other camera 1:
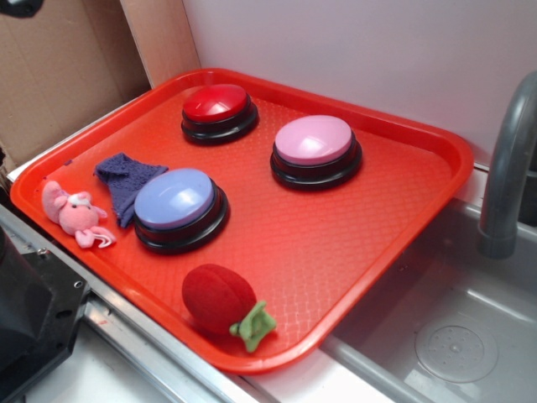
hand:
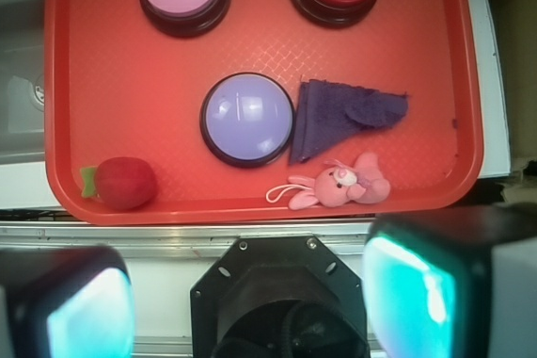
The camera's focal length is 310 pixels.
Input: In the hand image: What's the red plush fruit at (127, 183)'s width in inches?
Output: 1.7 inches.
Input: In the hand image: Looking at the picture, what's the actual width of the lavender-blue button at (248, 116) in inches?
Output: 3.0 inches.
